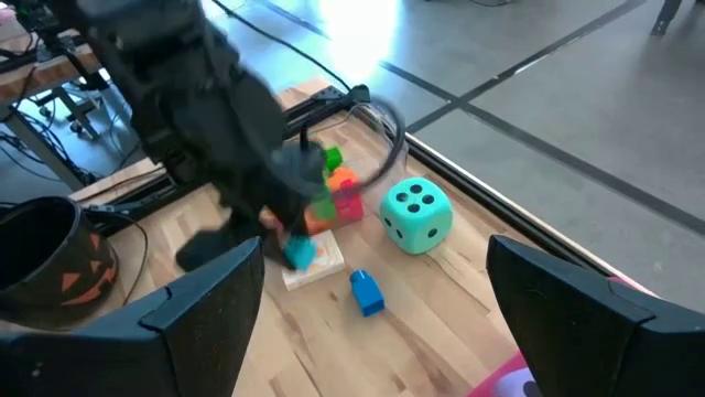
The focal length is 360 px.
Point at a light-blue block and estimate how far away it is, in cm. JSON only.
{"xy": [414, 207], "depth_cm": 50.2}
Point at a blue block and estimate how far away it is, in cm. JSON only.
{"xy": [366, 290], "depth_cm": 47.5}
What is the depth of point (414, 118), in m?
2.203
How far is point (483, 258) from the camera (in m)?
0.517
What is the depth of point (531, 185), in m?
1.708
